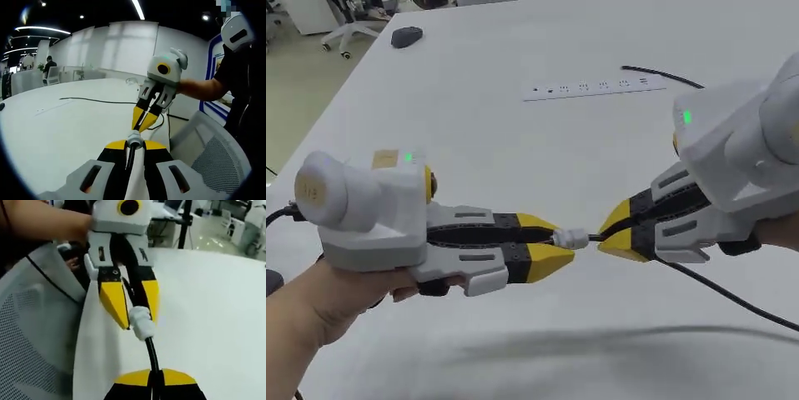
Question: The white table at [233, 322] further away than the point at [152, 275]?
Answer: yes

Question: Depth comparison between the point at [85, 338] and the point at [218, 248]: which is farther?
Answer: The point at [218, 248] lies farther out.

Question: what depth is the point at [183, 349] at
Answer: It's 243 millimetres away.

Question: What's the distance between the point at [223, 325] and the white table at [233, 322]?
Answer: 35 millimetres

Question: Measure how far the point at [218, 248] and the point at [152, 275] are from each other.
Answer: I get 3451 millimetres.

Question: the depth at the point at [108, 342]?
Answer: Approximately 257 millimetres.

